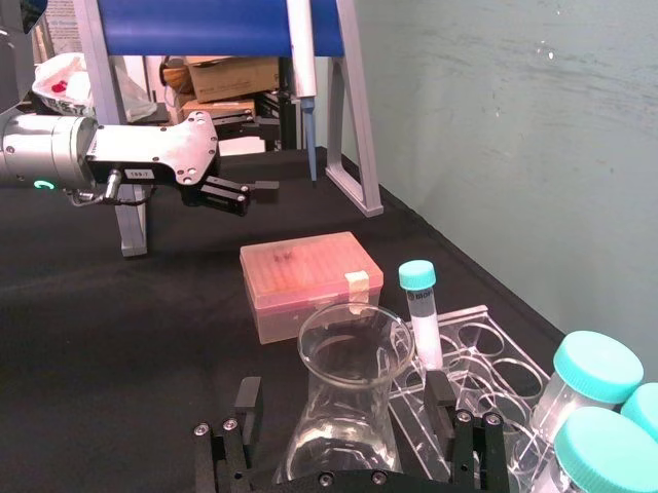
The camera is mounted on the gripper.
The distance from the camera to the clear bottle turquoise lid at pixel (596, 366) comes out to 183 millimeters.
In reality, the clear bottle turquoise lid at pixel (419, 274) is 21 millimeters wide.
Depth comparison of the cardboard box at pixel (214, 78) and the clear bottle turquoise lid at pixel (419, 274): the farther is the cardboard box.
